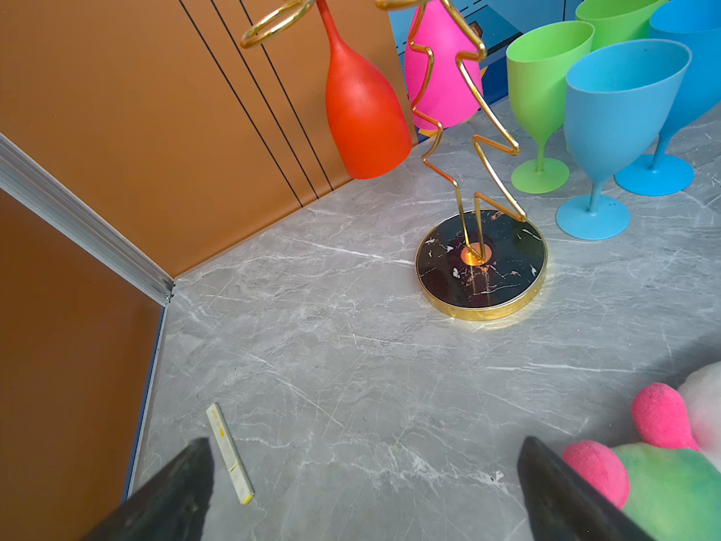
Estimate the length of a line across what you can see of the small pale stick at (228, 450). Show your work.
Actual span: about 12.8 cm
Edge pixels: (211, 404), (248, 502)
Apparent span = sqrt((248 - 211)^2 + (502 - 404)^2) = 105 px
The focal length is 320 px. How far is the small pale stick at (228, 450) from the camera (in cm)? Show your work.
Depth = focal length * actual span / apparent span = 320 * 12.8 / 105 = 39.0 cm
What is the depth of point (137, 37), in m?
0.44
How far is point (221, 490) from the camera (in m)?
0.35
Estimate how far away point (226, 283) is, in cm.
57.4
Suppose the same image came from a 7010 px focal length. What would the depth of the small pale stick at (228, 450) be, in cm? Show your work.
Depth = focal length * actual span / apparent span = 7010 * 12.8 / 105 = 854.6 cm
